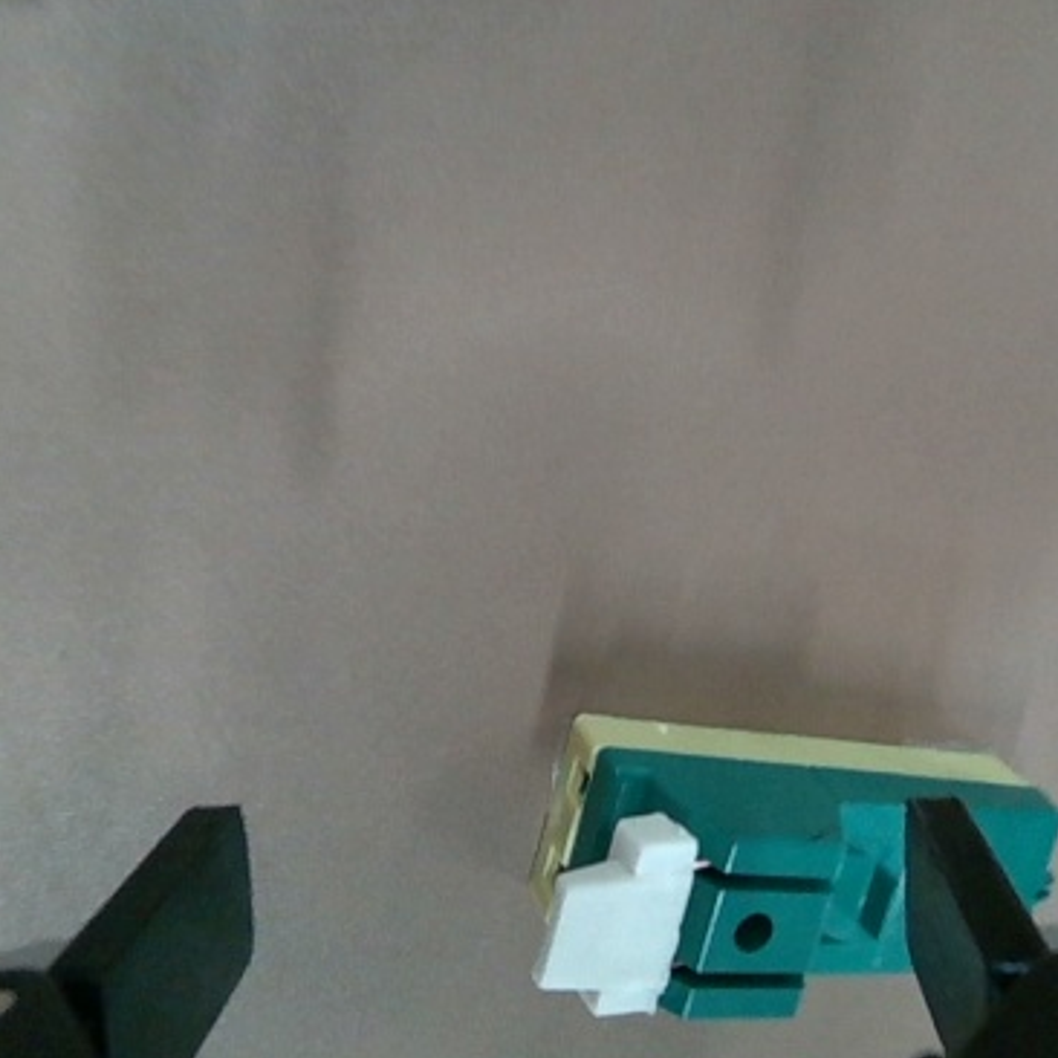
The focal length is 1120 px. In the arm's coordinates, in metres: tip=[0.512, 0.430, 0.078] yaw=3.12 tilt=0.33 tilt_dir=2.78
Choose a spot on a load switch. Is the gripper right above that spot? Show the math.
Load switch: pixel (802, 874)
Spot straight below the gripper: (479, 614)
Gap right in the image ≈ 0.056 m
Gap up in the image ≈ -0.048 m
Image right, in the arm's axes = (cos(yaw), sin(yaw)) = (cos(3.12), sin(3.12)) = (-1.000, 0.022)
Image up, in the arm's axes = (-sin(yaw), cos(yaw)) = (-0.022, -1.000)
Move = gap right · image right + gap up · image up = 0.056 · (-1.000, 0.022) + (-0.048) · (-0.022, -1.000) = (-0.055, 0.049) m
New position = tip + move = (0.512, 0.430) + (-0.055, 0.049) = (0.457, 0.479) m
Length of the move = √((-0.055)² + 0.049²) = 0.074 m
Lined up (within 0.02 m)? 0.074 ≥ 0.02, so no
